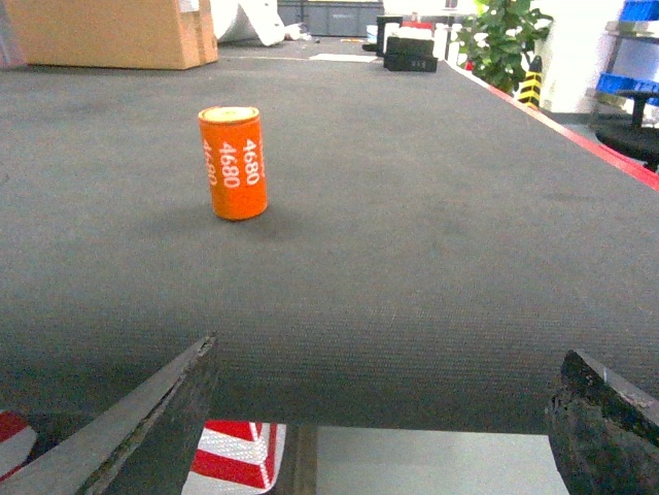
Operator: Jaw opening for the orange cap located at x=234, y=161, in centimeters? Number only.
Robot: 4.4
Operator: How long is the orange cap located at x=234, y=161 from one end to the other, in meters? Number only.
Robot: 0.087
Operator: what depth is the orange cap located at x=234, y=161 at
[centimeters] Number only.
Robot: 31.2
